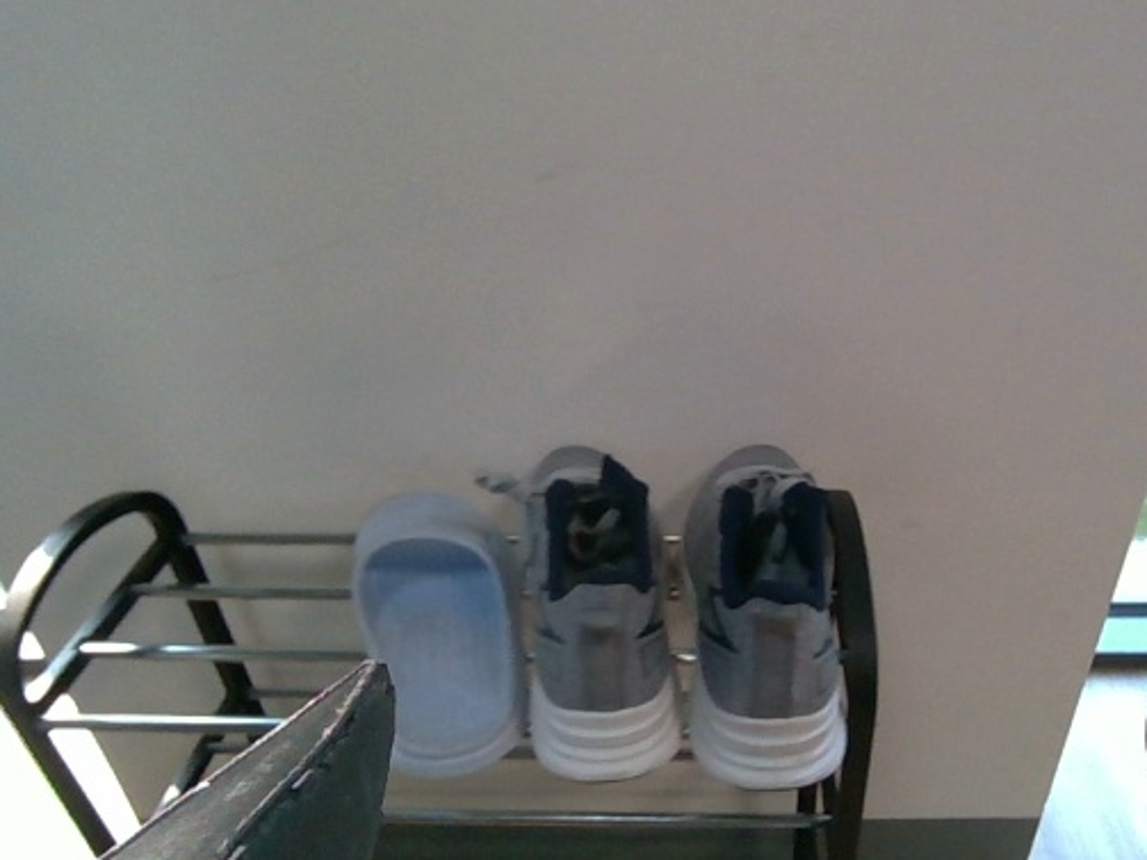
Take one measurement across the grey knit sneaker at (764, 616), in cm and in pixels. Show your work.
Actual size ≈ 7.5 cm
Edge pixels: (699, 619), (829, 614)
Size in pixels = √((829 - 699)² + (619 - 614)²) = 130 px
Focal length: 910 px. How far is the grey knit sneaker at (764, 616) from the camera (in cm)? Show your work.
Distance from the camera = focal length × actual size / size in pixels = 910 × 7.5 / 130 = 52.5 cm
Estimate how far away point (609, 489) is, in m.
0.53
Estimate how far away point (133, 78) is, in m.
0.53
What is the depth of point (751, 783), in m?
0.51
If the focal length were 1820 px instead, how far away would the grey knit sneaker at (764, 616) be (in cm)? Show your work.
Distance from the camera = focal length × actual size / size in pixels = 1820 × 7.5 / 130 = 105.0 cm
